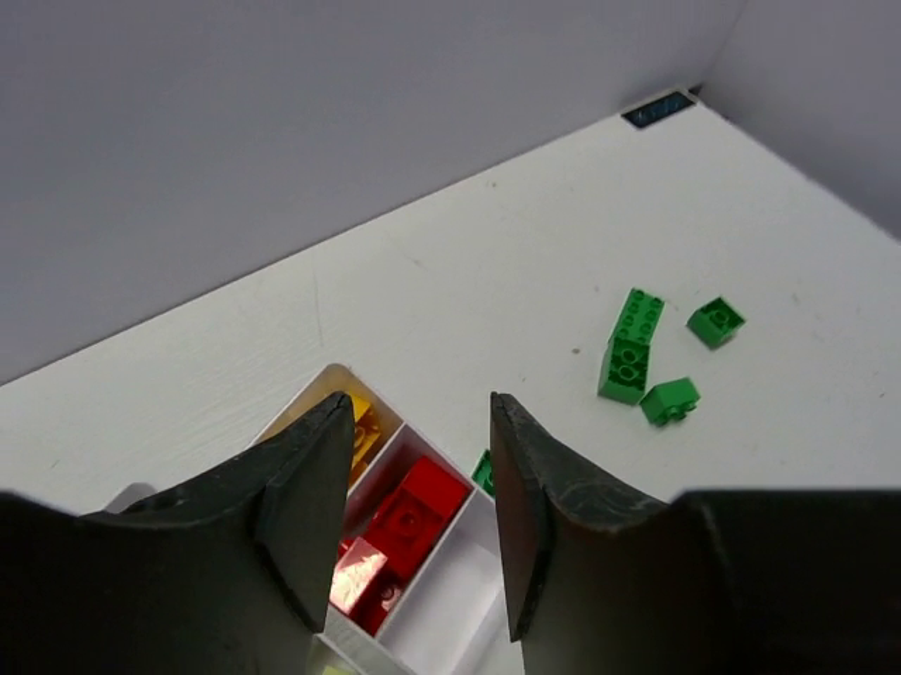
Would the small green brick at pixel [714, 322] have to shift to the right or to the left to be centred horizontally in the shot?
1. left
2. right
1

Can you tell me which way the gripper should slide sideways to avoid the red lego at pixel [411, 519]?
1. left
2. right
2

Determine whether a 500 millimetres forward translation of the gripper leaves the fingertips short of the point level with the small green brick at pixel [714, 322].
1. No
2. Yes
1

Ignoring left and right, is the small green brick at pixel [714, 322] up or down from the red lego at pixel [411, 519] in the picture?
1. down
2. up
2

